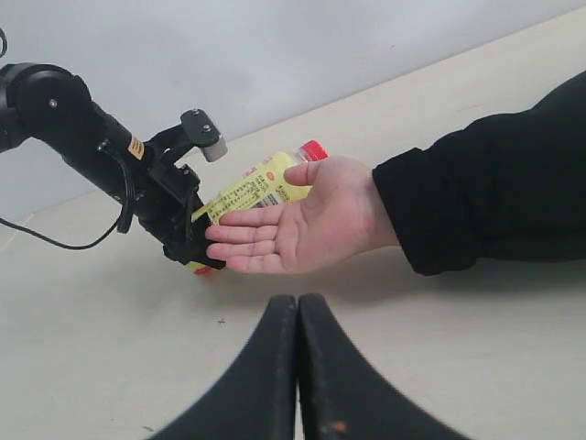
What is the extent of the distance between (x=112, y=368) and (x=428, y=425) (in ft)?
1.60

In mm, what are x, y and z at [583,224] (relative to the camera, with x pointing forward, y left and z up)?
(256, -164, -12)

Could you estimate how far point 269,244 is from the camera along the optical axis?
37.5cm

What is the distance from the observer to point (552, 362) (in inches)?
10.71

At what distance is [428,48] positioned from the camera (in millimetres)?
620

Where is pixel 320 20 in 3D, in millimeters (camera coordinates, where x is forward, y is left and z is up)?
(621, -40, 249)

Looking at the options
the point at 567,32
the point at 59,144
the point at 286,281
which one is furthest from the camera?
the point at 567,32

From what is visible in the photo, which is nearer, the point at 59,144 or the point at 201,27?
the point at 59,144

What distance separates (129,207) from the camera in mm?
390

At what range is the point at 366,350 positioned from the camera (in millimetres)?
341

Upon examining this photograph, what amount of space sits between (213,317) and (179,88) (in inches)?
16.83

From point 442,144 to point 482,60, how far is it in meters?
0.34

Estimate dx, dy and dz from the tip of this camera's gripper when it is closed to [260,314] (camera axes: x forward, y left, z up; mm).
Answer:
(307, 31, -72)

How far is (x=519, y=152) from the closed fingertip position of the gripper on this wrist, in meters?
0.20

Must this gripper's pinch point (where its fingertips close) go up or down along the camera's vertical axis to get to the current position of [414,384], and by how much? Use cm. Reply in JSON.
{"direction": "down", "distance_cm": 8.7}

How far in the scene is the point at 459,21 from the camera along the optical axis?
0.59m

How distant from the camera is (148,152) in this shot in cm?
39.5

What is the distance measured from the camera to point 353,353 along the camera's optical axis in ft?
0.28

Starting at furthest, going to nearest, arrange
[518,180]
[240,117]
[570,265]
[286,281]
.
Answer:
[240,117] > [286,281] > [570,265] > [518,180]

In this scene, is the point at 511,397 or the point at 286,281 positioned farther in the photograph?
the point at 286,281

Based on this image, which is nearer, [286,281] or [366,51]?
[286,281]

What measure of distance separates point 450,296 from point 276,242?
0.14 meters

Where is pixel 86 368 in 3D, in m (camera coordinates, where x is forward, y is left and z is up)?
(0.502, 0.226, -0.182)

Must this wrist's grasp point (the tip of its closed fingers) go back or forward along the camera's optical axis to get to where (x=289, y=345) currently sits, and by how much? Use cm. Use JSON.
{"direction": "back", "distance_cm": 2.9}

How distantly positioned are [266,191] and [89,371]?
28.3 centimetres

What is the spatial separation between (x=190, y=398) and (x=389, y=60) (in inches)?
19.68

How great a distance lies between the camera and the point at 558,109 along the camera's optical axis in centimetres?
26.4
